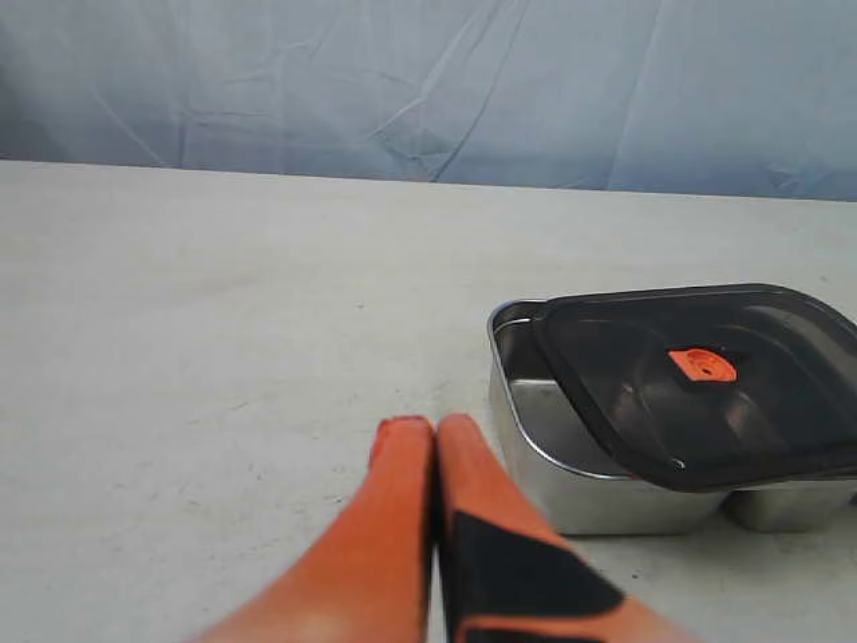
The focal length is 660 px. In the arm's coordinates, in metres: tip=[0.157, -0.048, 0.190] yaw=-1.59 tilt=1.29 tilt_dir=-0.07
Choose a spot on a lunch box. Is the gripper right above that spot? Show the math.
Lunch box: pixel (591, 488)
Where the gripper would land: below the image
Error right in the image ~ 0.111 m
Error up in the image ~ 0.132 m
Image right, in the arm's axes = (cos(yaw), sin(yaw)) = (cos(-1.59), sin(-1.59)) = (-0.019, -1.000)
Image up, in the arm's axes = (-sin(yaw), cos(yaw)) = (1.000, -0.019)
Move = error right * image right + error up * image up = 0.111 * (-0.019, -1.000) + 0.132 * (1.000, -0.019) = (0.130, -0.114) m
Goal = tip + move = (0.157, -0.048) + (0.130, -0.114) = (0.287, -0.162) m
Length of the move = sqrt(0.130**2 + (-0.114)**2) = 0.173 m
Lined up (within 0.02 m)? 0.173 >= 0.02, so no
